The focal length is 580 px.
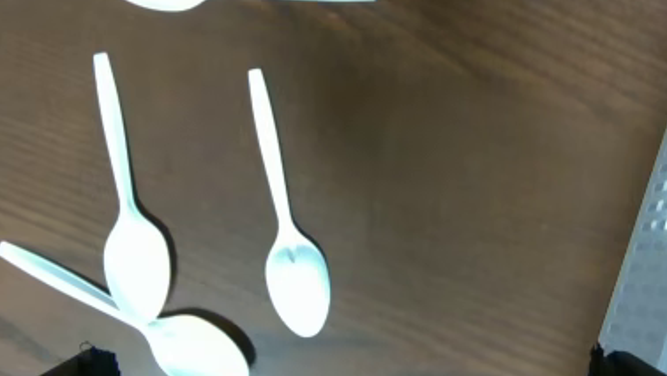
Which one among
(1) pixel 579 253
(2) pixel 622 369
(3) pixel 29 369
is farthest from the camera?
(1) pixel 579 253

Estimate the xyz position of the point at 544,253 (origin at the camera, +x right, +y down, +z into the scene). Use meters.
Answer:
(0.137, 0.042, 0.367)

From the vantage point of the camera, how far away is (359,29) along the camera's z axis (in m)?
0.376

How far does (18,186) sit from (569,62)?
36.2 centimetres

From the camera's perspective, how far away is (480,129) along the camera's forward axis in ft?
1.225

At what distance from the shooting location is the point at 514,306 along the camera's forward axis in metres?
0.362

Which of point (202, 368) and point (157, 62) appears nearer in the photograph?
point (202, 368)

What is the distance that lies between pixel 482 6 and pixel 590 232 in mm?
167

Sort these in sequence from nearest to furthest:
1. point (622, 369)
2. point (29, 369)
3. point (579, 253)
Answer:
point (622, 369) → point (29, 369) → point (579, 253)

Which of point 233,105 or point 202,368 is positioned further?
point 233,105

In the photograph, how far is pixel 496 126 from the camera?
37.4 cm

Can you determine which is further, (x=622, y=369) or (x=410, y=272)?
(x=410, y=272)

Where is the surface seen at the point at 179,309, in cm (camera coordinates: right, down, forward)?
(-9.3, 7.3, 35.0)

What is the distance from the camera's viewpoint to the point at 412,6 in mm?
380

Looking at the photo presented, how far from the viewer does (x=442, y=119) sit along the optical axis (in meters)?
0.372

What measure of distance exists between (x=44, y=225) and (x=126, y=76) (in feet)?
0.337

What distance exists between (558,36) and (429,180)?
0.447 feet

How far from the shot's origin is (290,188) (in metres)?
0.361

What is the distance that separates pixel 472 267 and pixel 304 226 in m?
0.109

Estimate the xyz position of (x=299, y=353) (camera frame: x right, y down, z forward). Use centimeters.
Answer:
(-2.0, 10.1, 35.1)

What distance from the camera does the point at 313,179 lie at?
0.363m

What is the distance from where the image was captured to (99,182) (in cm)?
35.5

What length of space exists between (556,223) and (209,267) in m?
0.223
